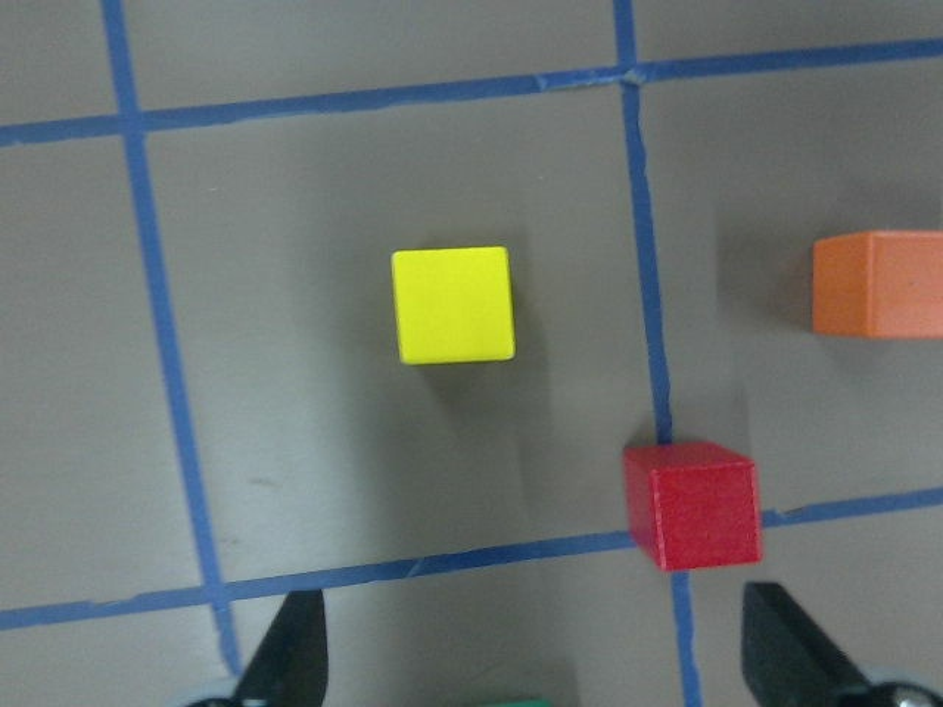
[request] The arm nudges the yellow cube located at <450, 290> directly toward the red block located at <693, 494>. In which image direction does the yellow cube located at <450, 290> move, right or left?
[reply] right
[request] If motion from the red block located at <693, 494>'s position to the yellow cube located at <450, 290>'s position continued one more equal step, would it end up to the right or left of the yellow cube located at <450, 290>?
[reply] left
